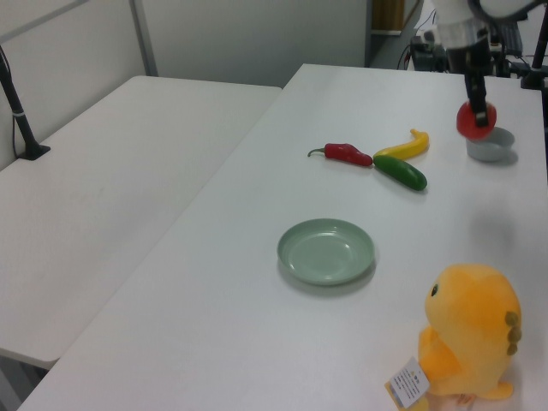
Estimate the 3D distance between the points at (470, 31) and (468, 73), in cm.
8.2
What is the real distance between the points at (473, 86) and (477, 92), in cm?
1.5
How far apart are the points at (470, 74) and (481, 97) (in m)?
0.048
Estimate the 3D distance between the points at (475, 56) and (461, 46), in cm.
3.6
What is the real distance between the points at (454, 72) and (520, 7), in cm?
21.1
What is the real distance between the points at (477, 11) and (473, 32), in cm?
10.1
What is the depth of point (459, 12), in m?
0.922
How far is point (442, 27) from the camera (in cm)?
95.6
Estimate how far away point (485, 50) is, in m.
0.970
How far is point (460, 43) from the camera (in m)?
0.952
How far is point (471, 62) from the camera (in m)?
0.973
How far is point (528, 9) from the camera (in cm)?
81.2
